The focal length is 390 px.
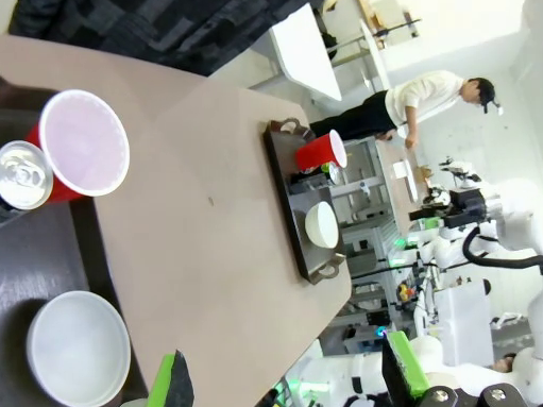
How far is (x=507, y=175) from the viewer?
13.321ft

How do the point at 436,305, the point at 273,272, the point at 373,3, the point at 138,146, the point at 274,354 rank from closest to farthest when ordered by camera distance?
1. the point at 138,146
2. the point at 274,354
3. the point at 273,272
4. the point at 436,305
5. the point at 373,3

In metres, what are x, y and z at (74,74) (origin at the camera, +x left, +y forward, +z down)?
(0.255, 0.438, -0.168)

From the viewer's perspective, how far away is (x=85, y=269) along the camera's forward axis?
393 millimetres

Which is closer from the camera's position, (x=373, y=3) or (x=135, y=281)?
(x=135, y=281)

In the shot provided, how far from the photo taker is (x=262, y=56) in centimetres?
312.4

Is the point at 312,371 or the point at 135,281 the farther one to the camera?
the point at 312,371

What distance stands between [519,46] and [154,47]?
4437 mm

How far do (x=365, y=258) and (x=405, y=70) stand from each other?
2.575 metres

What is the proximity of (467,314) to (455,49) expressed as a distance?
2926mm

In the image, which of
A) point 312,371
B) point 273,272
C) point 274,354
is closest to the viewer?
point 274,354

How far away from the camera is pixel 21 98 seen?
1.135ft

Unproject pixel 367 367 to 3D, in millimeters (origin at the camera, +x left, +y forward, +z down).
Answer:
(-257, 949, 437)

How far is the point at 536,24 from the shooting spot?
2.959 metres

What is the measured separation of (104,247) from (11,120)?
0.177 meters

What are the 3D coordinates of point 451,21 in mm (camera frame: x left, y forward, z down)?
(-2059, 3749, -2078)

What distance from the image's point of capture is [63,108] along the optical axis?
0.284 metres

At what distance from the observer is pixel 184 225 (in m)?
0.566

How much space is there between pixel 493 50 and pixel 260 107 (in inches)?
159.11

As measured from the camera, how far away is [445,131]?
4449mm

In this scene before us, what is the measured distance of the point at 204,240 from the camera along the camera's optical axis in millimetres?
600

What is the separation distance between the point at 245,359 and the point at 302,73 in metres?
0.991

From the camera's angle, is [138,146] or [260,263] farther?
[260,263]
